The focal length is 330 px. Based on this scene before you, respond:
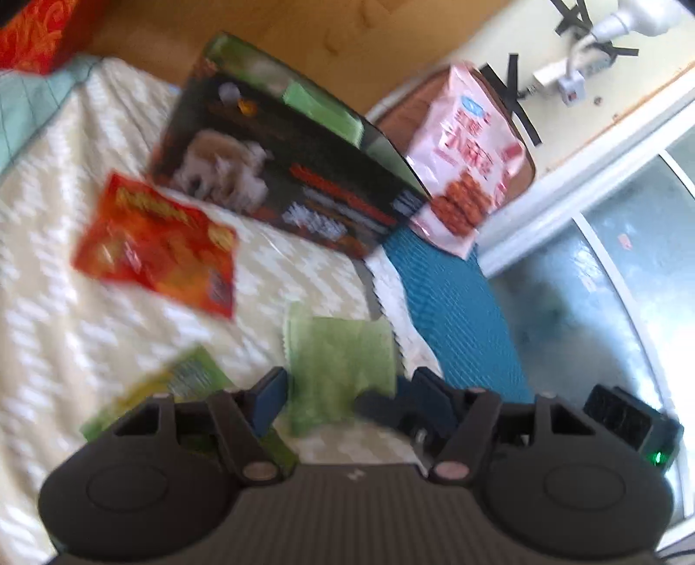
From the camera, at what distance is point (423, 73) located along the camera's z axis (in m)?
0.335

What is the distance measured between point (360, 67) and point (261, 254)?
28.0 centimetres

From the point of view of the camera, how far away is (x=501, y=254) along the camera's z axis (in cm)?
63.7

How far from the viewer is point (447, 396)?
0.353 feet

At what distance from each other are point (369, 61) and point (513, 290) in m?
0.516

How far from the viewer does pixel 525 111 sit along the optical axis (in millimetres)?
416

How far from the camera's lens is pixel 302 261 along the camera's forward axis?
22.3 centimetres

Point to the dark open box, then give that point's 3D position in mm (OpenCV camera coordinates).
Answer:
[282,183], at (-46, -73, 192)

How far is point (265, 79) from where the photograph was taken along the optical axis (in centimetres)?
22.6

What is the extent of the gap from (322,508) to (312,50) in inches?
15.49

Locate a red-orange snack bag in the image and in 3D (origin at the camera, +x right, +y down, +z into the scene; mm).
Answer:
[161,248], at (-93, -24, 134)

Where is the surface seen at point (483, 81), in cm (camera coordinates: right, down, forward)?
(17.5, -29.8, 34.4)

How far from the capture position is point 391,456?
0.182 metres

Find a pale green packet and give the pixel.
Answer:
(339, 361)

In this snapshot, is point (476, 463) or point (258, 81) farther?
point (258, 81)

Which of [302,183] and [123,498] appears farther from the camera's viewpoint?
[302,183]

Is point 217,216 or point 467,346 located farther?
point 467,346

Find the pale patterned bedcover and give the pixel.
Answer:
(52,304)

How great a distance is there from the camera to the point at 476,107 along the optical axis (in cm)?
33.4

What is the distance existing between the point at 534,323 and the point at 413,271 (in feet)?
1.270

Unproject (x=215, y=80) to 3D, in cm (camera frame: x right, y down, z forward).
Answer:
(-7.1, -11.0, 12.4)
